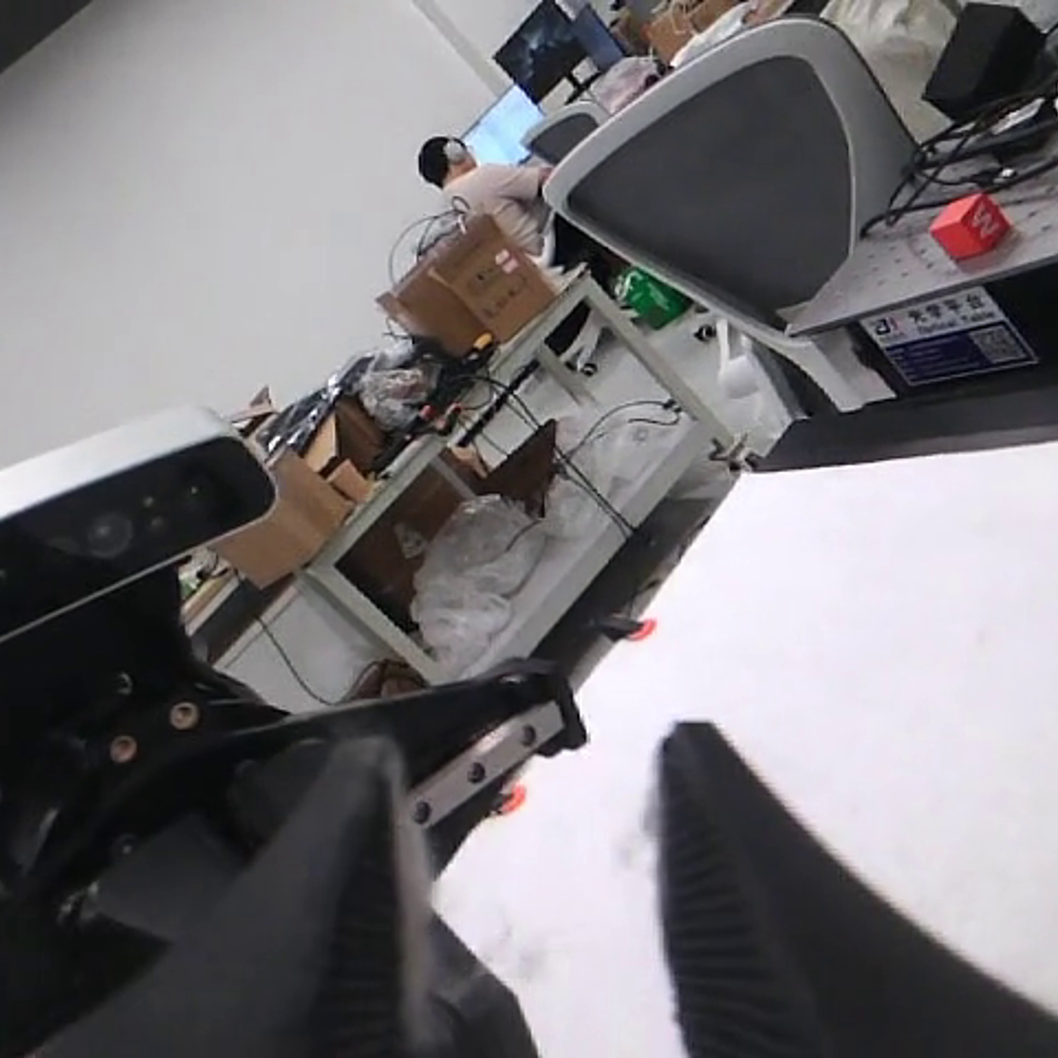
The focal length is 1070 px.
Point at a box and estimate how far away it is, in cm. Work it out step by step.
Pixel: (270, 549)
Endpoints: (240, 573), (320, 477)
Size in the image = √((320 - 240)² + (573 - 477)²) = 125 px
True size ≈ 26.1 cm
Distance = focal length × true size / size in the image = 1070 × 26.1 / 125 = 223.4 cm
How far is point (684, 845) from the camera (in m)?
0.101
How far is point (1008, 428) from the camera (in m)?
0.647
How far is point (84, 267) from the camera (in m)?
3.413
